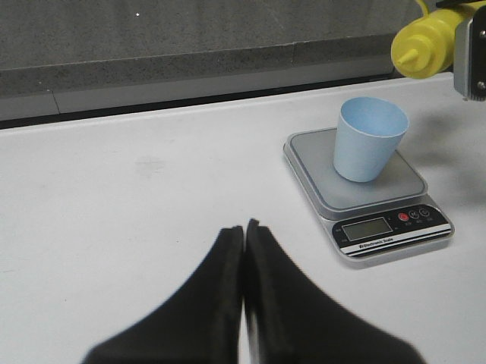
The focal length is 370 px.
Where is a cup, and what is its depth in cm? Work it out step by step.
Pixel: (373, 124)
Opposite edges: (361, 181), (378, 99)
Size in pixels = sqrt((378 - 361)**2 + (181 - 99)**2) = 84 px
Real size ~ 9.9 cm
Depth = focal length * real size / size in pixels = 370 * 9.9 / 84 = 43.6 cm
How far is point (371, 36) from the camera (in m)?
0.629
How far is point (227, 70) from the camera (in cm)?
59.3
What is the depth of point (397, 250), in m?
0.411
